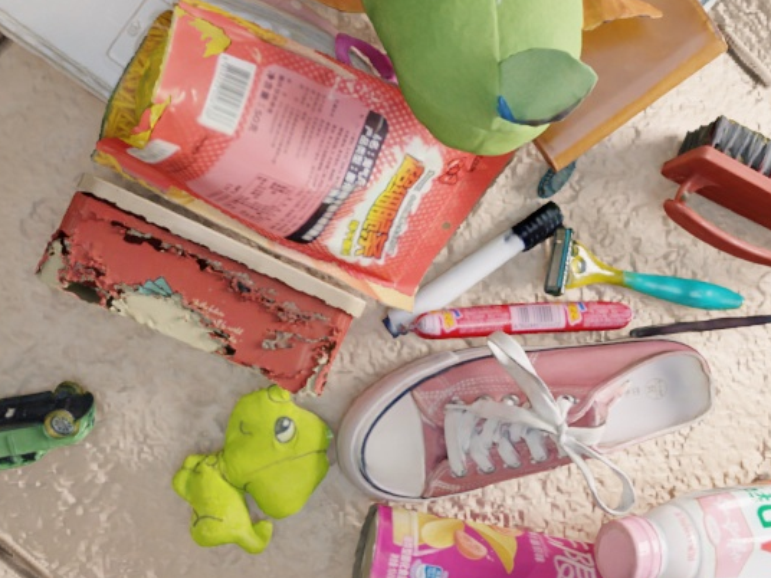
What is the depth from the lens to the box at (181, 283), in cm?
74.6
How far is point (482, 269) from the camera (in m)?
0.804
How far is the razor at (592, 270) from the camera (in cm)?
83.0
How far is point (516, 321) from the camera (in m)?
0.804
